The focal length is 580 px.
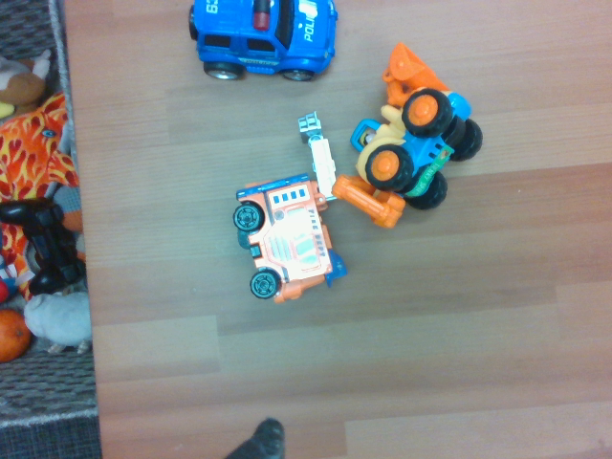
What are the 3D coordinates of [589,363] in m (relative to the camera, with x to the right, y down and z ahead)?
(0.217, 0.108, 0.450)

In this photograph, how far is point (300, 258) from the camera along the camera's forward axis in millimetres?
424

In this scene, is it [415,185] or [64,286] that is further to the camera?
[64,286]

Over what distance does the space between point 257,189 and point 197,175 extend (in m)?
0.070

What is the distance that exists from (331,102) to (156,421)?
29.0cm

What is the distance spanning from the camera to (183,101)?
1.559 ft

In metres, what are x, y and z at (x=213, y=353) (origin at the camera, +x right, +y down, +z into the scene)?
(-0.074, 0.103, 0.463)

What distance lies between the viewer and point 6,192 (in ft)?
2.521

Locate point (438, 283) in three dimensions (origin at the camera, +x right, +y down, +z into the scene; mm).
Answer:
(103, 47, 457)

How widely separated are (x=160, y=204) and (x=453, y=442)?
0.975 feet

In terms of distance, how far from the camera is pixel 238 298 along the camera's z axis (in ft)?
1.524

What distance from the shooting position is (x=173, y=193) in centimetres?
47.1

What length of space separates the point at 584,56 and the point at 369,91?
0.170 m

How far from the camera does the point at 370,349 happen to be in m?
0.456

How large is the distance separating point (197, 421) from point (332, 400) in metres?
0.108

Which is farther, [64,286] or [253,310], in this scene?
[64,286]

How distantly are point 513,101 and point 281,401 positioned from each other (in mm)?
299

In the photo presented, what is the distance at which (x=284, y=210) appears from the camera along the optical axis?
42.6 cm

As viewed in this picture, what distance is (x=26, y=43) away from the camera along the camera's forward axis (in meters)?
0.773

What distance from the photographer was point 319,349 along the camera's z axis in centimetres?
45.8
